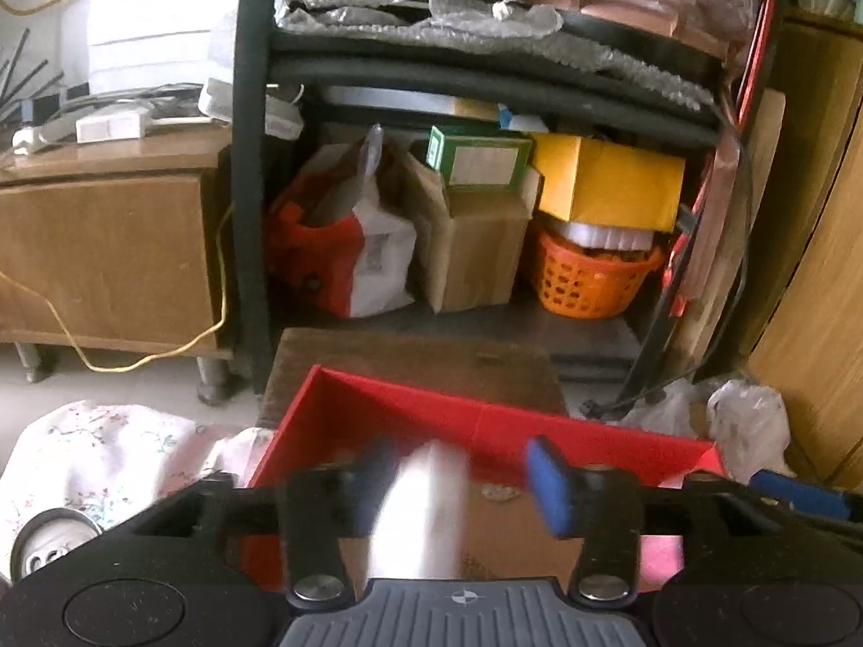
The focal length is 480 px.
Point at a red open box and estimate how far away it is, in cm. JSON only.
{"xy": [401, 416], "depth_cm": 31.8}
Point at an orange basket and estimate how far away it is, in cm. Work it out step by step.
Pixel: (588, 281)
Edge pixels: (533, 270), (643, 283)
Span in pixels = sqrt((643 - 533)**2 + (283 - 270)**2) = 111 px
True span ~ 18.0 cm
Depth = focal length * true span / span in pixels = 480 * 18.0 / 111 = 77.8 cm
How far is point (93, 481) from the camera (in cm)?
25.5
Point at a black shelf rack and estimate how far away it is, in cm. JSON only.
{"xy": [246, 158], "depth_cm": 44.3}
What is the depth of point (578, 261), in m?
0.693
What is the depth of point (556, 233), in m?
0.718
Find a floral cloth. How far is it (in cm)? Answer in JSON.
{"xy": [98, 454], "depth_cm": 27.2}
